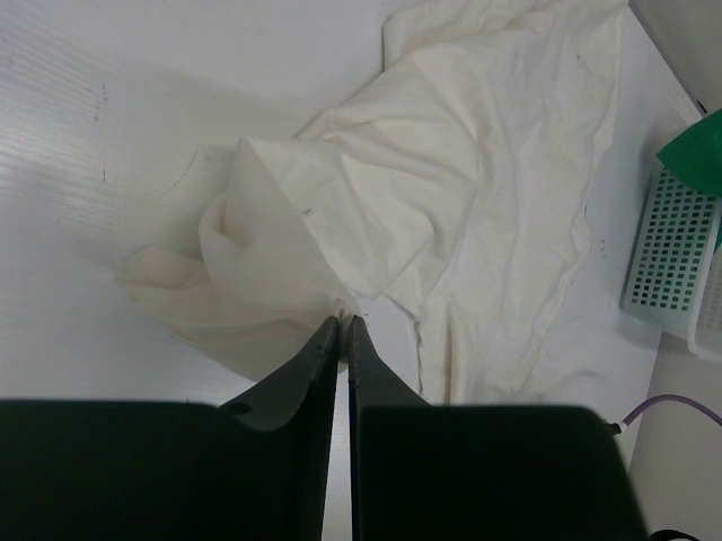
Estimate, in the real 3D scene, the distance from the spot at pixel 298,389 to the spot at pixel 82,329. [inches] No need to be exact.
Roughly 8 inches

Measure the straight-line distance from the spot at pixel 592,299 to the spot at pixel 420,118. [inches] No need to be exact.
Roughly 16 inches

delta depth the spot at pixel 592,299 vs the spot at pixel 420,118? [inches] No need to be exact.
Roughly 10 inches

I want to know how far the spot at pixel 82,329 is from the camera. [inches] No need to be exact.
Roughly 9 inches

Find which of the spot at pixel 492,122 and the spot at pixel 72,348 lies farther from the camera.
The spot at pixel 492,122

